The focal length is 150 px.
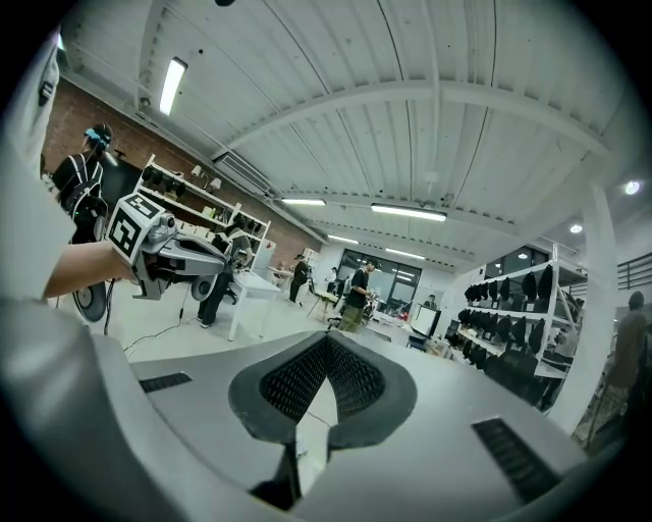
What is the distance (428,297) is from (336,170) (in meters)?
4.95

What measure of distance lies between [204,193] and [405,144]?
146.45 inches

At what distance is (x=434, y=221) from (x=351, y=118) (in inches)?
101.69

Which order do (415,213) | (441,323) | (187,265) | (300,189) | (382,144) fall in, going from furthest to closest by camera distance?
(441,323) → (300,189) → (415,213) → (382,144) → (187,265)

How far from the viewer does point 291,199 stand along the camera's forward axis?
3.53 m

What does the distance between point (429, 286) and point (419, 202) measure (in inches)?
141.85

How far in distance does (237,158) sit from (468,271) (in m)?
7.48

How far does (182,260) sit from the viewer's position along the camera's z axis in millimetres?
176

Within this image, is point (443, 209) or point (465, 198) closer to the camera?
point (465, 198)

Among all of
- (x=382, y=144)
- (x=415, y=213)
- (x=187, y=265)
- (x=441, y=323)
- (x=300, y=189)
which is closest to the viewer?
(x=187, y=265)

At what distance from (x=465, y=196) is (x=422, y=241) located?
2.44 meters

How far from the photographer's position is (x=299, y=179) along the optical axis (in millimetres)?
3319

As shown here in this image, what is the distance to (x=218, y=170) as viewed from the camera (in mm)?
3136

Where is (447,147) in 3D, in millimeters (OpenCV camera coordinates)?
(1344, -1225, 1233)

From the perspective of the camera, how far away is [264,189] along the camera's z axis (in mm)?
3710

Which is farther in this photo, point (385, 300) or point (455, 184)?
point (385, 300)

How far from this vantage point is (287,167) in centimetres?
292.4

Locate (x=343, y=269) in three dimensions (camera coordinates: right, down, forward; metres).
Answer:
(0.591, 0.421, 5.307)

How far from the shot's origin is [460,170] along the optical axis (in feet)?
4.66

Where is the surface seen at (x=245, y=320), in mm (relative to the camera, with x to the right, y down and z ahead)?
(-1467, 1134, 2473)

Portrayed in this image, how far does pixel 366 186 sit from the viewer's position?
268.7 cm

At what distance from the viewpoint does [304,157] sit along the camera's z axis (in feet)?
8.02

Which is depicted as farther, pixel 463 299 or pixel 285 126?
pixel 463 299
